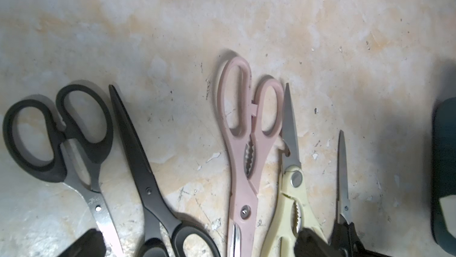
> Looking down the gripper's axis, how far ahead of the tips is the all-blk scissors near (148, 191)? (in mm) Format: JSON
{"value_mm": 48}
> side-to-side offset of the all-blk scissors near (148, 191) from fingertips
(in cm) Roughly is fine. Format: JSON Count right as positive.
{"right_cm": -4}
